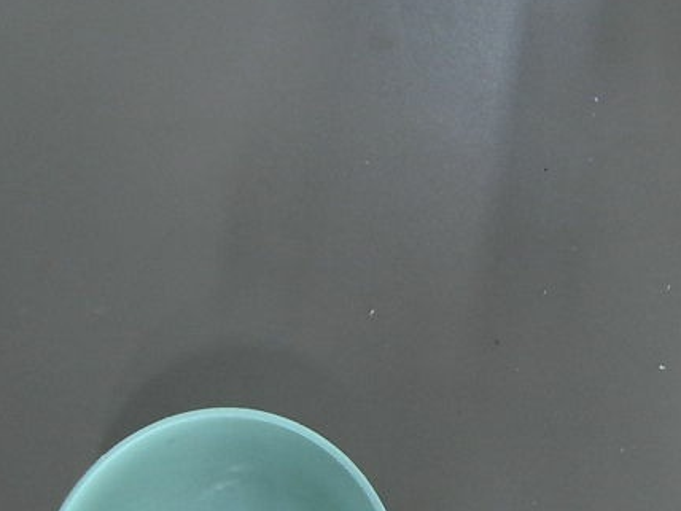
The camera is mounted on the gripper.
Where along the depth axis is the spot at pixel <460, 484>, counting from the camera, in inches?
12.8 inches

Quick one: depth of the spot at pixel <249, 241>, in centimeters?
35.1 centimeters

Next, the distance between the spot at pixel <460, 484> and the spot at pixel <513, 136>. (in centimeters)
16.4 centimeters

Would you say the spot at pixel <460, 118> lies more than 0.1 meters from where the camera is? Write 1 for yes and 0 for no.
1

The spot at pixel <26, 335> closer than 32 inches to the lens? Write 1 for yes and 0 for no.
1

